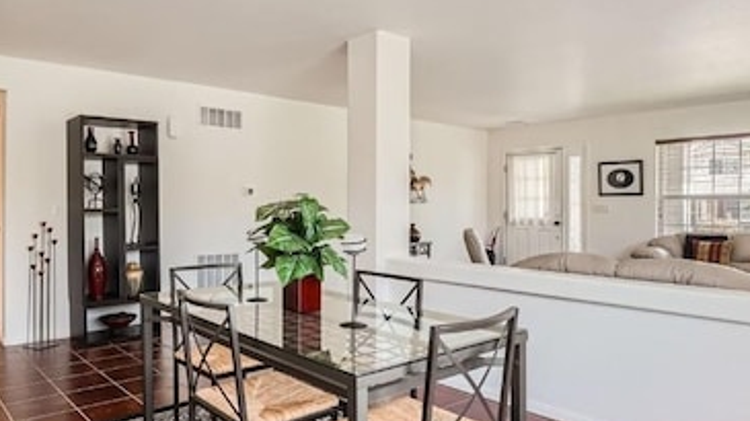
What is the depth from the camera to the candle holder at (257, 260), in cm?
288.9
